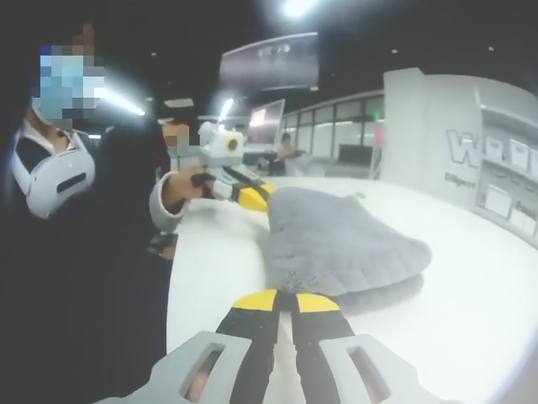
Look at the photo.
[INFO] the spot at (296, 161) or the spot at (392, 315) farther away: spot at (296, 161)
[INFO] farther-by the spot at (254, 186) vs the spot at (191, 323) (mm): 173
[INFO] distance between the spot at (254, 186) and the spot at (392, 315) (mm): 260
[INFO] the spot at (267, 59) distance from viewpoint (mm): 666
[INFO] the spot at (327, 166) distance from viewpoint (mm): 2271
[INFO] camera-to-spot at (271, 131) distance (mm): 779
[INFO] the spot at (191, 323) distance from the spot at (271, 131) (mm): 809
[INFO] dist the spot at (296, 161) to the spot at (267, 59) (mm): 2027
